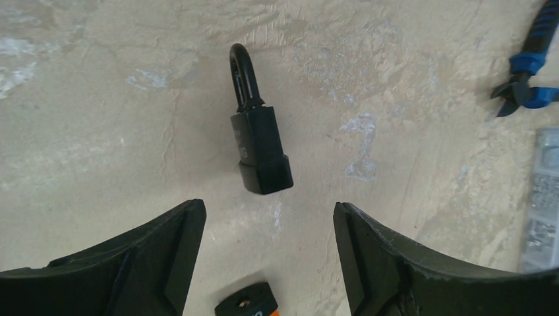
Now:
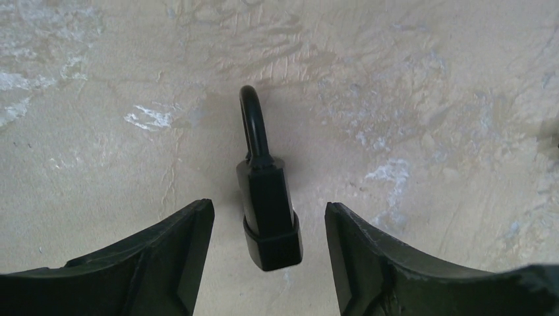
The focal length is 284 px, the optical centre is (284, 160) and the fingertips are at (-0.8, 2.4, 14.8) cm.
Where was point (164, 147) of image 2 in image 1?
[163, 106]
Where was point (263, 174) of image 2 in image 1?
[257, 111]
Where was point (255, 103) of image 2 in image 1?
[245, 55]
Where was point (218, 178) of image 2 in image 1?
[212, 134]
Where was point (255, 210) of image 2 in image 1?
[252, 141]
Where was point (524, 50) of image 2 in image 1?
[458, 19]
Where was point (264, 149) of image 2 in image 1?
[256, 93]
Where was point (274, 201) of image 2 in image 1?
[267, 132]
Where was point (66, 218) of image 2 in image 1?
[74, 176]
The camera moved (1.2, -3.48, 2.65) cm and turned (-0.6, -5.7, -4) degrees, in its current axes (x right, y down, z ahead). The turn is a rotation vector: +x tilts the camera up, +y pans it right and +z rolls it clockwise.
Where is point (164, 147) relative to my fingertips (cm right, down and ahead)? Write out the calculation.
Match in image 1: (163, 106)
Lens distortion: small
Corrected for the turn = (163, 106) rotated by (0.6, 5.7, 4) degrees = (199, 98)
Parallax in y = 98 - 147 = -49 px
Pixels from centre = 98 - 160 = -62 px
Depth = (focal length * move down - pixels from centre * move ahead) / parallax = (284 * (-3.48) - (-62) * 2.65) / (-49) = (-988.32 - (-164.3)) / (-49) = -824.02 / (-49) = 16.8 cm
Right of the camera = (x - centre x) * depth / focal length = (164 - 284) * 16.8 / 284 = -7.1 cm
Down from the camera = (y - centre y) * depth / focal length = (147 - 160) * 16.8 / 284 = -0.8 cm
Offset = (right, down, depth) - fingertips = (-7.1, -0.8, 16.8) - (-0.8, 2.4, 14.8) = (-6.3, -3.2, 2.0) cm
Between the fingers? no
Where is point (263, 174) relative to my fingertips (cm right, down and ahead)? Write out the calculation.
Match in image 1: (257, 111)
Lens distortion: small
Corrected for the turn = (257, 111) rotated by (0.6, 5.7, 4) degrees = (289, 107)
Parallax in y = 107 - 174 = -67 px
Pixels from centre = 107 - 160 = -53 px
Depth = (focal length * move down - pixels from centre * move ahead) / parallax = (284 * (-3.48) - (-53) * 2.65) / (-67) = (-988.32 - (-140.45)) / (-67) = -847.87 / (-67) = 12.7 cm
Right of the camera = (x - centre x) * depth / focal length = (263 - 284) * 12.7 / 284 = -0.9 cm
Down from the camera = (y - centre y) * depth / focal length = (174 - 160) * 12.7 / 284 = 0.6 cm
Offset = (right, down, depth) - fingertips = (-0.9, 0.6, 12.7) - (-0.8, 2.4, 14.8) = (-0.1, -1.8, -2.1) cm
Between the fingers? no
